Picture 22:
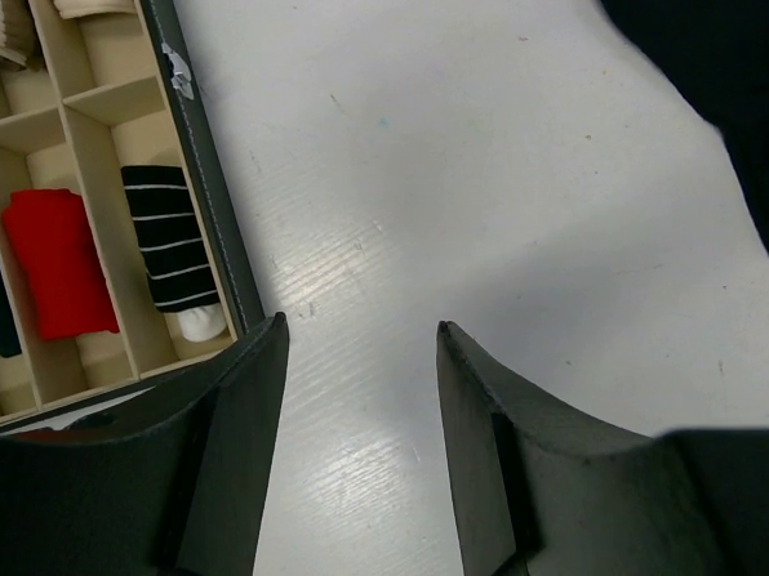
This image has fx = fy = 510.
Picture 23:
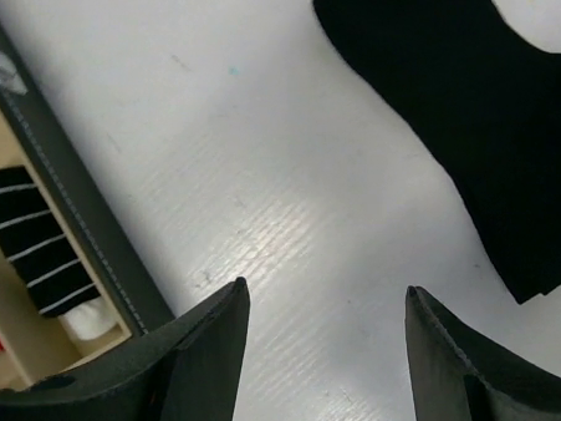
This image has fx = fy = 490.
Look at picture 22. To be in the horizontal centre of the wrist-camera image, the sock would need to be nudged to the left.
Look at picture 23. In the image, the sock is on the left.
